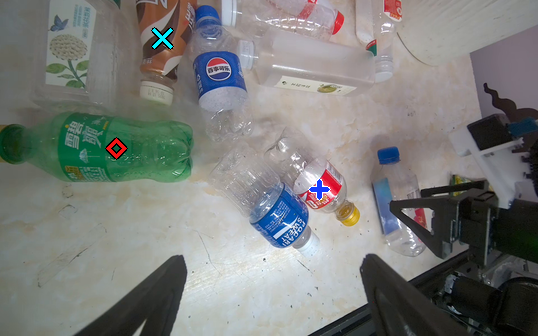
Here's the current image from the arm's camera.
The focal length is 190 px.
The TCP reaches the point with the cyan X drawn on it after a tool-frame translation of 11.4 cm left, 10.7 cm up and 17.4 cm forward.
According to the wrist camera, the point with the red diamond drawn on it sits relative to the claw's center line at 2.1 cm up.
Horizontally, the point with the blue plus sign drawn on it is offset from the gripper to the right.
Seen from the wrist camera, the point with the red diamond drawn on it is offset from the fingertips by 13.7 cm left.
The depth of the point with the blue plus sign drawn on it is 23.4 cm.
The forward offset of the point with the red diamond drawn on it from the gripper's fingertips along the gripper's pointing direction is 9.4 cm.
